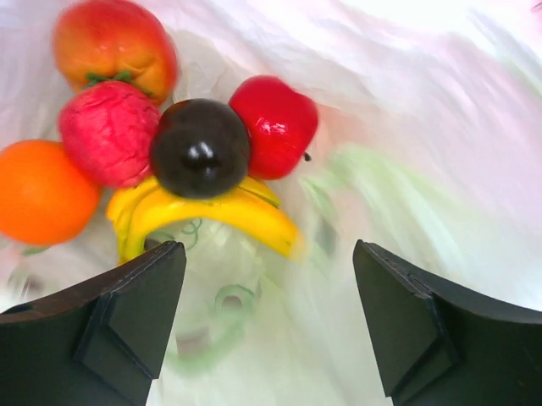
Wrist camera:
Question: In a frame centered on the red fruit at x=279, y=116 with image x pointing right, is the x coordinate of the orange fruit at x=49, y=200 positive or negative?
Answer: Negative.

Question: Starting at the orange fruit at x=49, y=200 in the picture, which horizontal direction leads toward the red fruit at x=279, y=116, left or right?
Answer: Right.

